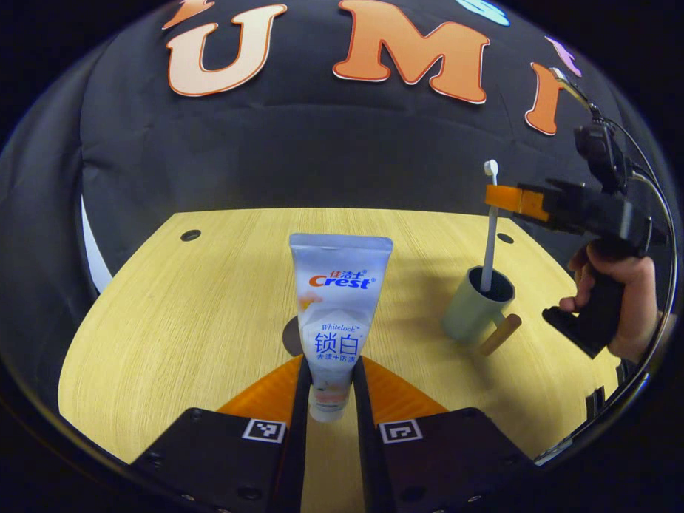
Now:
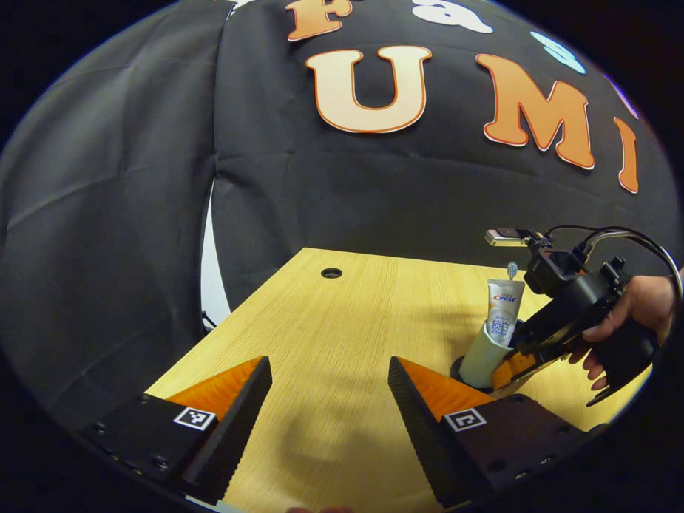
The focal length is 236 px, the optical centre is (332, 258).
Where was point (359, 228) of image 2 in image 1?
[215, 187]
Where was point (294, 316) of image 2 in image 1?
[149, 285]
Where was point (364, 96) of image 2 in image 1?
[211, 61]
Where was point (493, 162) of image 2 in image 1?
[347, 101]
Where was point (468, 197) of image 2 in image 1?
[320, 140]
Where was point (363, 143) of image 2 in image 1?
[209, 104]
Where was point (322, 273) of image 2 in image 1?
[181, 237]
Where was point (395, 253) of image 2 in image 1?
[256, 208]
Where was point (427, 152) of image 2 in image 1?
[269, 100]
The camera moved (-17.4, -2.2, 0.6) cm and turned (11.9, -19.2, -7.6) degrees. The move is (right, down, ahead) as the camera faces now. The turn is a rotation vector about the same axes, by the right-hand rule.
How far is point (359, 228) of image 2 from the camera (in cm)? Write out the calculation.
Same point in image 1: (215, 187)
Lens distortion: too large to triangulate
Estimated depth ≈ 70.1 cm
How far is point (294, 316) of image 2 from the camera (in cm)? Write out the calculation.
Same point in image 1: (149, 285)
Lens distortion: too large to triangulate
Estimated depth ≈ 47.5 cm
